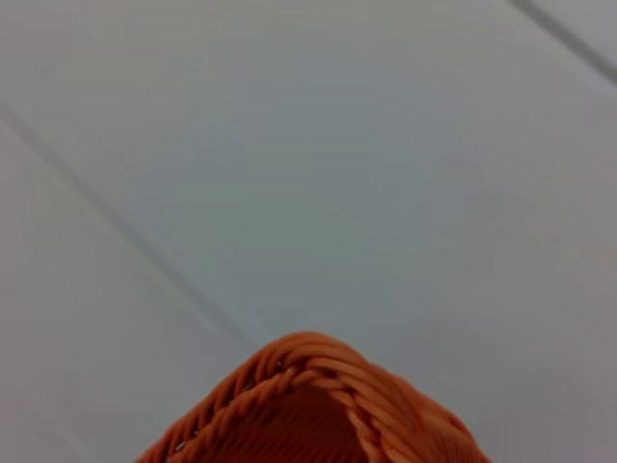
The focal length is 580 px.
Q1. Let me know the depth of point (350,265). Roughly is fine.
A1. around 35 centimeters

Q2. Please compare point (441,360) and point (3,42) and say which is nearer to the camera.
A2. point (441,360)

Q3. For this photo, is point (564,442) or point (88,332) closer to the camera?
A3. point (564,442)

